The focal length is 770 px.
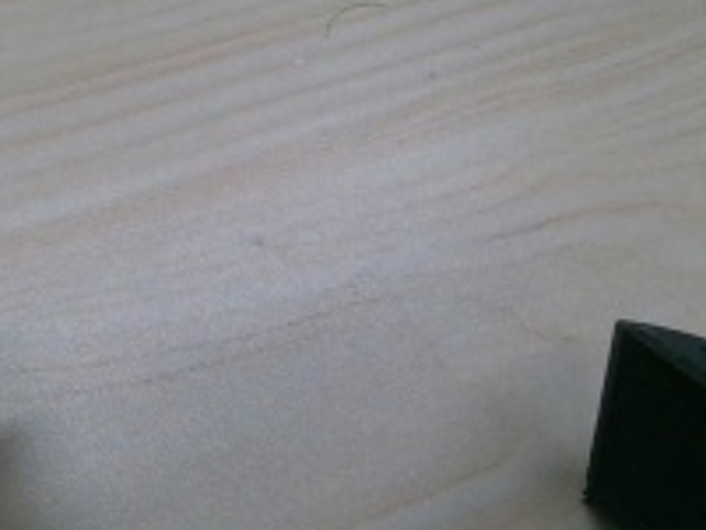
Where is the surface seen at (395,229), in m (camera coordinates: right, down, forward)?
(0.006, -0.005, 0.122)

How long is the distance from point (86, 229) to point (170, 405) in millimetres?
33

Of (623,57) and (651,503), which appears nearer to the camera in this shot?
(651,503)

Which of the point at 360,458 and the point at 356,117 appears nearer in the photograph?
the point at 360,458

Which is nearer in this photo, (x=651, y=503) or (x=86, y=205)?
(x=651, y=503)

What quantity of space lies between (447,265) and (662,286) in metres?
0.032

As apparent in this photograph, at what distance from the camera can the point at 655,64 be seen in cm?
15.1

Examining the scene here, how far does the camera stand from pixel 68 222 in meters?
0.114

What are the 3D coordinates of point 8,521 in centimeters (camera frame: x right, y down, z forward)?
(-4.3, 3.2, 8.9)

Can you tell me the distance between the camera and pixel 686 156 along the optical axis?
0.140m

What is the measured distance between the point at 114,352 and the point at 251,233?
1.12 inches

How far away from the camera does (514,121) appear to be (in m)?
0.139

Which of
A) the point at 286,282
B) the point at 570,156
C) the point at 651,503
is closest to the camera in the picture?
the point at 651,503

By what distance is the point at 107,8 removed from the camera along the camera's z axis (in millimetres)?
141

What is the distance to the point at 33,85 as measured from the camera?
0.421 feet

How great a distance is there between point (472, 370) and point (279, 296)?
29 millimetres

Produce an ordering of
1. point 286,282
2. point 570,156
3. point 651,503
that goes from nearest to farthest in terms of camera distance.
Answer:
point 651,503 < point 286,282 < point 570,156

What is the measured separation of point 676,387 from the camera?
8.3cm

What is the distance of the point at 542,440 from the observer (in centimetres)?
10.7

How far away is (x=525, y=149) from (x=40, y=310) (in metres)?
0.083

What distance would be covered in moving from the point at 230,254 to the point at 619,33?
0.286 feet

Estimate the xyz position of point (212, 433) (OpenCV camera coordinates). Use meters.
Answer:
(-0.019, 0.023, 0.100)

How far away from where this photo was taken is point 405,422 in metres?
0.105
